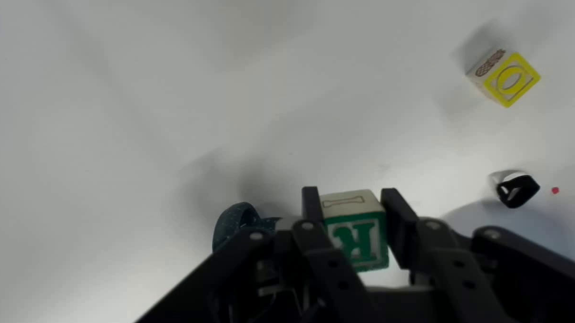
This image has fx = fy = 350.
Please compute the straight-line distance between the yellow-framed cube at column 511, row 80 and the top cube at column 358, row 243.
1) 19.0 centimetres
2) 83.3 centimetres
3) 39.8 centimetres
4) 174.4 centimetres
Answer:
1) 19.0 centimetres
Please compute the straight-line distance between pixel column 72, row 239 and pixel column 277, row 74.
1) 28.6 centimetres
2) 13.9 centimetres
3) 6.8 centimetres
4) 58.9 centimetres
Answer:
1) 28.6 centimetres
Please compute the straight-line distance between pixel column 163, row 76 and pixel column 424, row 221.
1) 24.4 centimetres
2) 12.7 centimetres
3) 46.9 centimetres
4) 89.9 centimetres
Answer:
1) 24.4 centimetres
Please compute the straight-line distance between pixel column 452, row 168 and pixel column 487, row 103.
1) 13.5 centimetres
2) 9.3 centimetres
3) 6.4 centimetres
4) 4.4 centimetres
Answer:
3) 6.4 centimetres
